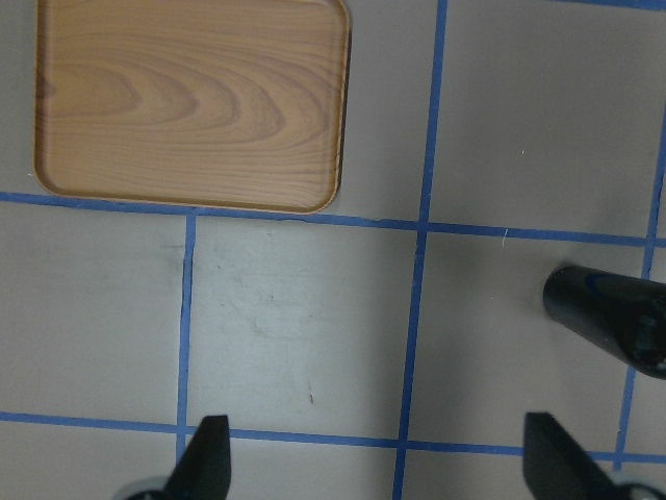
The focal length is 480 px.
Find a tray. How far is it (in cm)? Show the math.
Position in the image: (206, 103)
Edge pixels: (35, 101), (343, 106)
Size in the image = sqrt((343 - 35)^2 + (106 - 101)^2) = 308 px
Actual size: about 30.9 cm
Distance = focal length * actual size / size in the image = 480 * 30.9 / 308 = 48.2 cm
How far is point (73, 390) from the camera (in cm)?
51.7
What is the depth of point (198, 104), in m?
0.49
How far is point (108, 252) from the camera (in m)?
0.50
